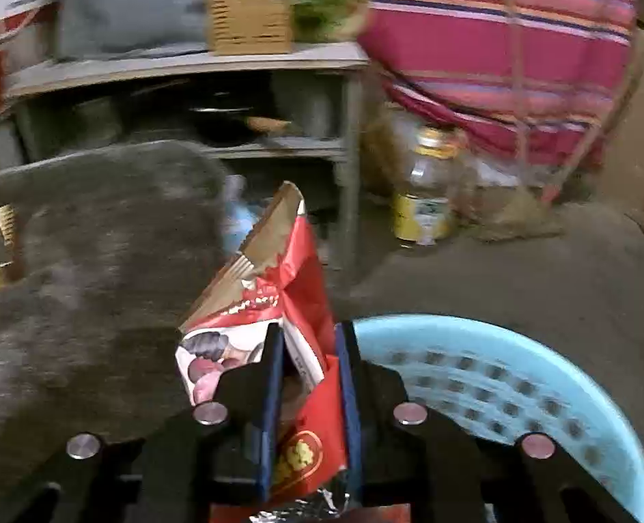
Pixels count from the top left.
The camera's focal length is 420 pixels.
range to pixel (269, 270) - 5.3 in
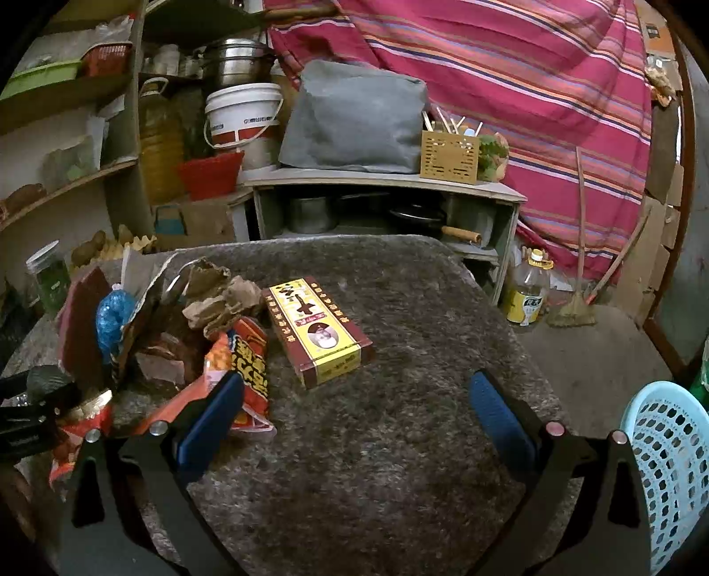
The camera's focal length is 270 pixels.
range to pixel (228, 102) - 27.2 in
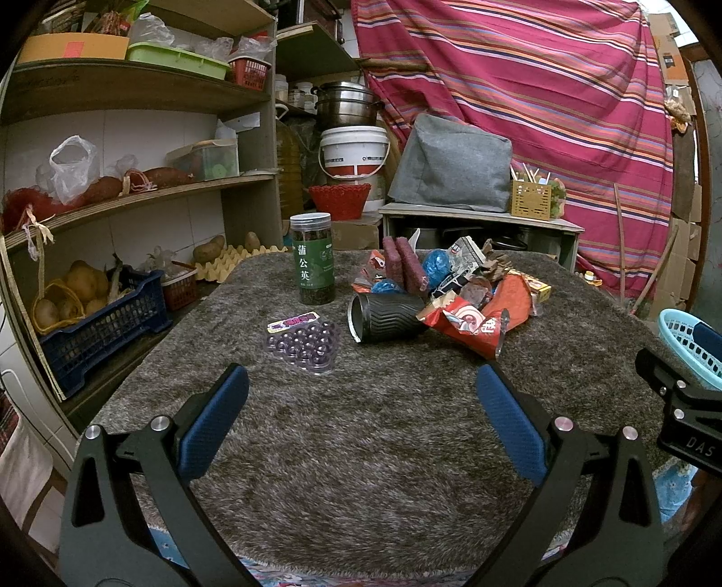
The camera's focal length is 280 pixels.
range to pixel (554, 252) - 34.1 in
